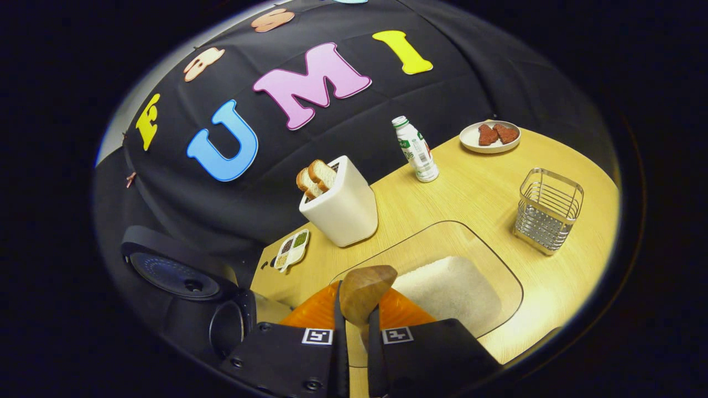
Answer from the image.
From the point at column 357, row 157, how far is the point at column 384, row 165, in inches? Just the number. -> 4.6
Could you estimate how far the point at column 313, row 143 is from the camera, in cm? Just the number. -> 61.4
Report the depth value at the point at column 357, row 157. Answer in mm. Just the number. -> 670
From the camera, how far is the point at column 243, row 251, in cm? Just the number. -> 72.2
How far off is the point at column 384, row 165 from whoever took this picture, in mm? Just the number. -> 702
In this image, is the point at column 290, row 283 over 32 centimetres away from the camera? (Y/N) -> Y
